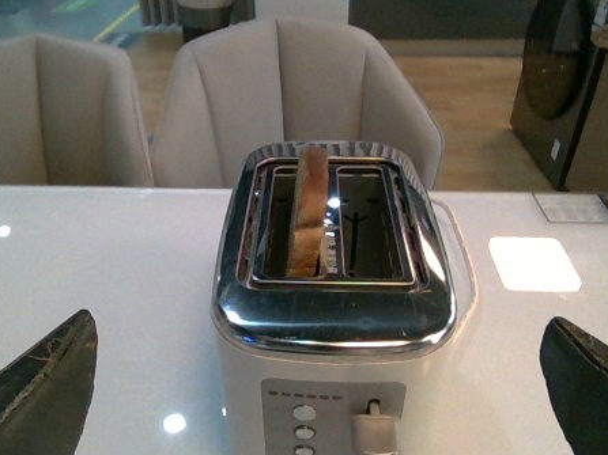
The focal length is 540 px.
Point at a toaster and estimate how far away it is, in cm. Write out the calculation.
Pixel: (332, 355)
Edge pixels: (214, 320), (456, 320)
Span in the image = 456 - 214 = 242 px
Real span ≈ 14.2 cm
Distance from the camera = focal length × real span / span in the image = 540 × 14.2 / 242 = 31.7 cm
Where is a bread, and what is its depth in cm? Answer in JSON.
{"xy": [310, 185], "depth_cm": 38.2}
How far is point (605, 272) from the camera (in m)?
0.632
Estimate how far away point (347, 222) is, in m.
0.487
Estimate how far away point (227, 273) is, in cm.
34.9
